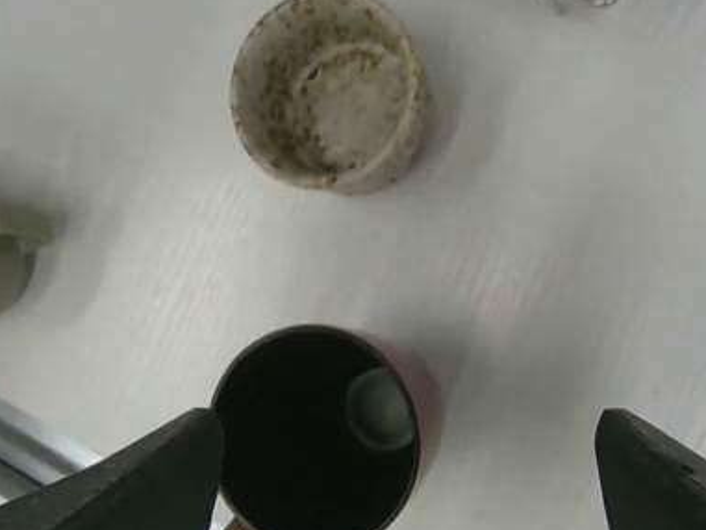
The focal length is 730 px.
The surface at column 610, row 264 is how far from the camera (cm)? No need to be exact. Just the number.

27

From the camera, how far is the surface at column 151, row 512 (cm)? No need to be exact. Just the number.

11

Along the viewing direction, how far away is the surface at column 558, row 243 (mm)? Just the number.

274

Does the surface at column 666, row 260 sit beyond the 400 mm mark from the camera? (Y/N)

N

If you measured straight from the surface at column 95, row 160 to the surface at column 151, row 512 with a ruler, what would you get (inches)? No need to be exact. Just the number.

10

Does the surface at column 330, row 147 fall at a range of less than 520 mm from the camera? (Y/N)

Y

